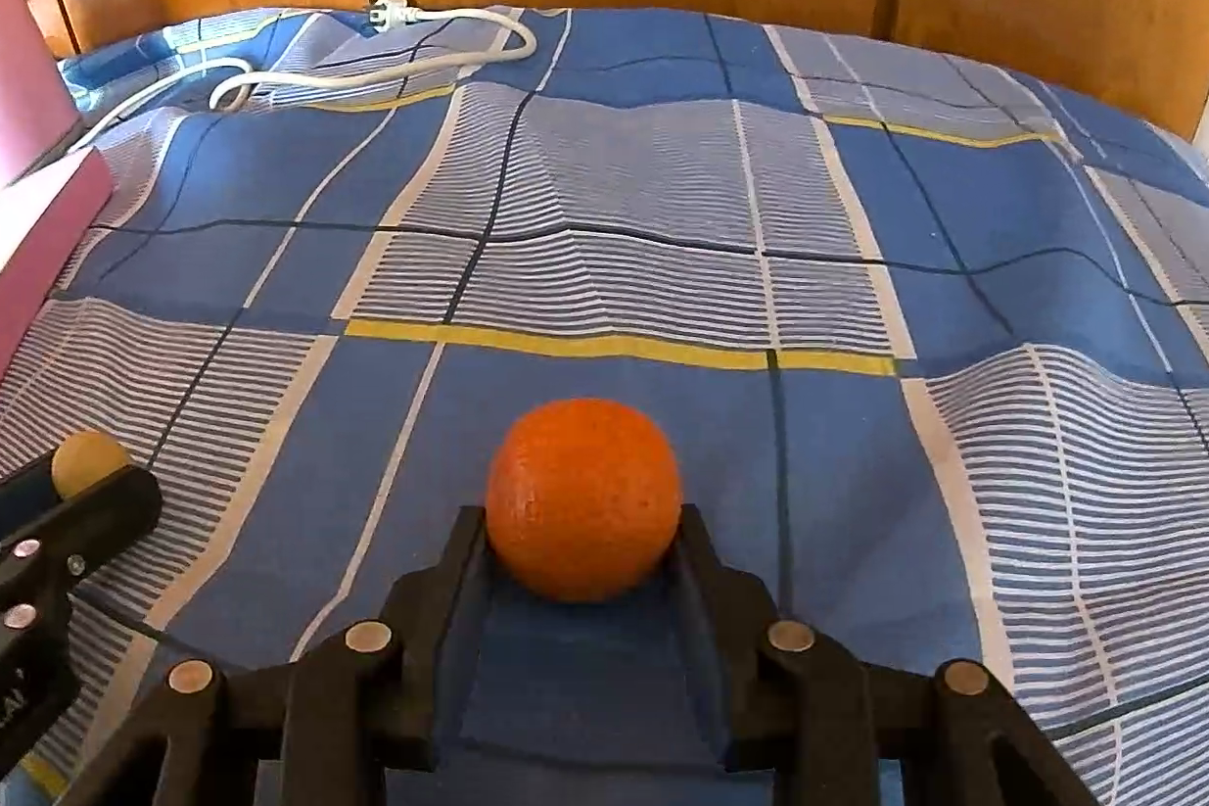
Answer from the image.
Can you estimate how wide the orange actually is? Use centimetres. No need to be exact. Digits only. 4
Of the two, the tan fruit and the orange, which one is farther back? tan fruit
